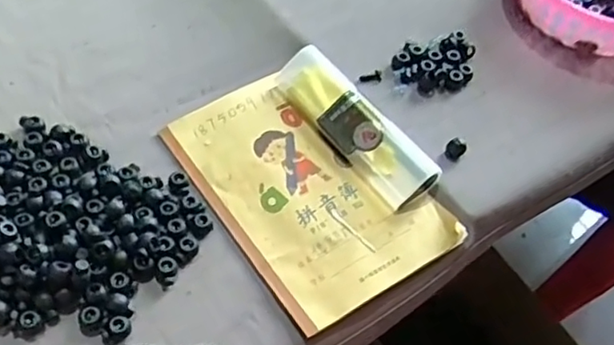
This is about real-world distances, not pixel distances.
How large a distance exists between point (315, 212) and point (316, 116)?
0.086 m

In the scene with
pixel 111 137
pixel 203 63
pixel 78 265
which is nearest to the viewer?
pixel 78 265

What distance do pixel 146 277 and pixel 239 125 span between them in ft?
0.500

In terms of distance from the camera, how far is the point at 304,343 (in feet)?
1.322

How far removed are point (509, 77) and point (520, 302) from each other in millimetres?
413

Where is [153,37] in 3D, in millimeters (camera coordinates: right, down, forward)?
(-140, -120, 560)

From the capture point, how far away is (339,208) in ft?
1.511

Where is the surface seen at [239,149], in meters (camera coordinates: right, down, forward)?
(-0.055, -0.017, 0.485)

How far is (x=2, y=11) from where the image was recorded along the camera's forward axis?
557mm

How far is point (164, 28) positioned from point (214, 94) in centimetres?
9.2

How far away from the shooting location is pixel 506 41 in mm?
607

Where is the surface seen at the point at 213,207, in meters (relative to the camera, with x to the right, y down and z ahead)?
(-0.072, 0.027, 0.454)

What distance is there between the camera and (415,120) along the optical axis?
1.703ft

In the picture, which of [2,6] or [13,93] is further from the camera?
[2,6]

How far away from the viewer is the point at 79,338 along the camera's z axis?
37.8cm

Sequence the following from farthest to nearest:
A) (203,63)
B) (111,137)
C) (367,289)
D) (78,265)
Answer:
(203,63)
(111,137)
(367,289)
(78,265)

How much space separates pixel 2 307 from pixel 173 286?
10.9 cm

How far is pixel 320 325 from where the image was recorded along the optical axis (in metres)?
0.405

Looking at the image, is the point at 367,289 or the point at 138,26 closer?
the point at 367,289

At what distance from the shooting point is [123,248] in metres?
0.409

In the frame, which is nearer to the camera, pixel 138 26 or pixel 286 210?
pixel 286 210

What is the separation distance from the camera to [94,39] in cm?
55.0

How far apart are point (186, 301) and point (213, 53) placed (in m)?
0.240
